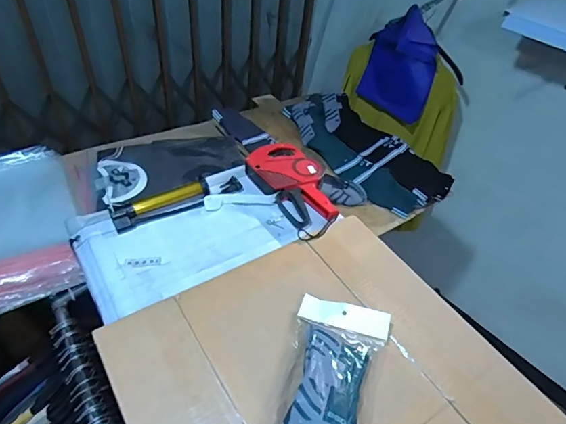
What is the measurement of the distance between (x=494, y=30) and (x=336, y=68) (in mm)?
728

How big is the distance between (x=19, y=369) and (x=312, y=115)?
952mm

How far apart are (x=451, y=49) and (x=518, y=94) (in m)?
0.285

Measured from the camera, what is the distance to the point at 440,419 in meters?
0.557

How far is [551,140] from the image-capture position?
56.43 inches

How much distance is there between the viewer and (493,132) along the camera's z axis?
1553mm

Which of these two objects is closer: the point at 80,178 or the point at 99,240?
the point at 99,240

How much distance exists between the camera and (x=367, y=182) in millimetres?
1084

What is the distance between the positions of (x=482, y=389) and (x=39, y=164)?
1051mm

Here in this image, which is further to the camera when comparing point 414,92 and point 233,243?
point 414,92

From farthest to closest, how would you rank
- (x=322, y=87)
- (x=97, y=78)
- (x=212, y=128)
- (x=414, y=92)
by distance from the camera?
(x=322, y=87)
(x=97, y=78)
(x=414, y=92)
(x=212, y=128)

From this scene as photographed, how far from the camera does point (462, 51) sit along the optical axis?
1511 mm

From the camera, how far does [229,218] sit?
0.824 meters

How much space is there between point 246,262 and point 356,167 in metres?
0.511

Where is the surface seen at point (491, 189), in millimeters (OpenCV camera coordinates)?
(818, -90, 1630)

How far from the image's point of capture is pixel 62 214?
2.942 ft

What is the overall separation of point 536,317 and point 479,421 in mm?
1265

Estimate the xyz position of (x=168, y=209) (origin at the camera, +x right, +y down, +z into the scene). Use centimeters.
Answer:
(-21.9, -0.5, 80.7)

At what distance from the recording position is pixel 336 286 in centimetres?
69.5

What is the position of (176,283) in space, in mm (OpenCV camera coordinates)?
(-178, 119, 701)

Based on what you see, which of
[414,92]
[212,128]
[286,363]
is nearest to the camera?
[286,363]

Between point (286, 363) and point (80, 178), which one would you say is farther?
point (80, 178)

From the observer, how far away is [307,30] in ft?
6.902
